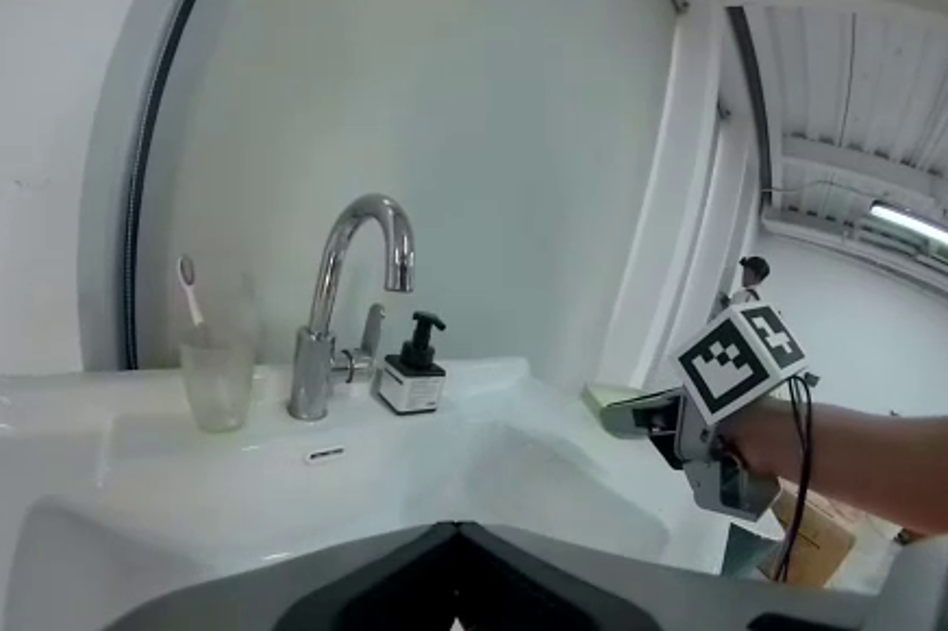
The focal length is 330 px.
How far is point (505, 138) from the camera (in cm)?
66.4
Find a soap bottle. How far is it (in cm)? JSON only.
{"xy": [409, 379], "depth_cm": 42.8}
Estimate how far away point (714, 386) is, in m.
0.199
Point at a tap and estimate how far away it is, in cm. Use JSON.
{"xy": [316, 364], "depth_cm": 35.9}
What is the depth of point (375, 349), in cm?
42.3
